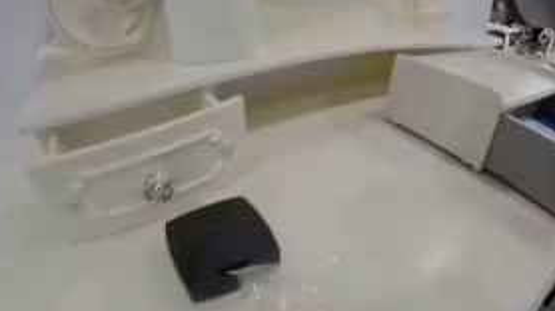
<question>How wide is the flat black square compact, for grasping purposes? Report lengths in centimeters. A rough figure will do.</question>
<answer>6 centimetres.</answer>
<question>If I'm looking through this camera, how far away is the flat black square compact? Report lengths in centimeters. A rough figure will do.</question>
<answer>19 centimetres.</answer>
